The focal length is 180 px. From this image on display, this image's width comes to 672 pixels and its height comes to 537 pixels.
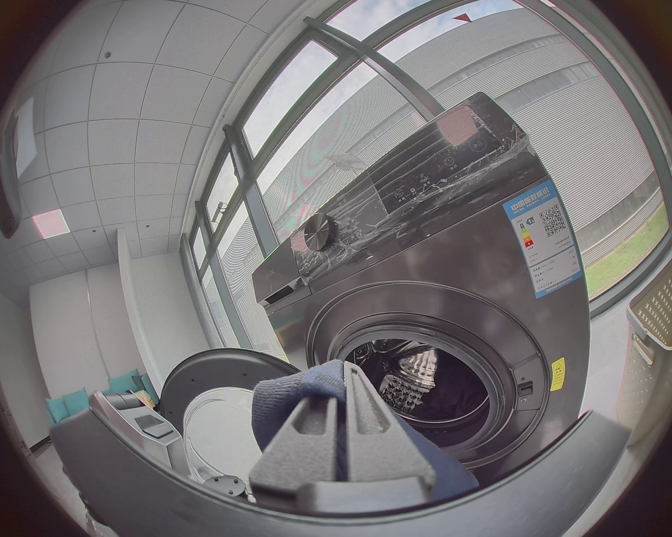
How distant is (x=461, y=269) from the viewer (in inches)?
7.39

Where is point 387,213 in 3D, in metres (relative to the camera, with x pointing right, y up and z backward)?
(0.065, 0.069, -0.222)

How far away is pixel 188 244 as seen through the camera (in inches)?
120.46

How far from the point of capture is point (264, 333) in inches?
79.34

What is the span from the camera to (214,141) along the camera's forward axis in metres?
1.721

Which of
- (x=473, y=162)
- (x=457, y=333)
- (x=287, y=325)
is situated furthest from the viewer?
(x=287, y=325)

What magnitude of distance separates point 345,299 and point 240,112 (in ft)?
8.202

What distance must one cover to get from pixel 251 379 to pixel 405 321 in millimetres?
342

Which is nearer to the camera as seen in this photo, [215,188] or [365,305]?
[365,305]

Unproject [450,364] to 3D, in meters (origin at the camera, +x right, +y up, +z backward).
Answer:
(0.317, -0.273, -0.417)

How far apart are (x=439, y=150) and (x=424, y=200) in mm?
64

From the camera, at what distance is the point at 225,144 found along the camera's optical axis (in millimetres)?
1822

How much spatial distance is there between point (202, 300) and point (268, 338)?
2.046 m

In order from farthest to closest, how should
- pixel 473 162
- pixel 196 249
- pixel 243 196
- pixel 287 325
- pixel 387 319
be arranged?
pixel 196 249 > pixel 243 196 > pixel 287 325 > pixel 387 319 > pixel 473 162

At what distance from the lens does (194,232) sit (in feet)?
9.696

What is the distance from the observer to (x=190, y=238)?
3135 millimetres

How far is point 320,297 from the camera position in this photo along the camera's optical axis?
0.333m

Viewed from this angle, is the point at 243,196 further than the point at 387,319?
Yes

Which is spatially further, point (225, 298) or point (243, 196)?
point (225, 298)

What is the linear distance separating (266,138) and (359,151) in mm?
983

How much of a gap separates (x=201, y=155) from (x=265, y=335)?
8.003 ft

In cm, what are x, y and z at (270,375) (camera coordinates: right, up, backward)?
(-14.4, -23.7, -34.7)

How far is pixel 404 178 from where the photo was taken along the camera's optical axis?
20.4 centimetres
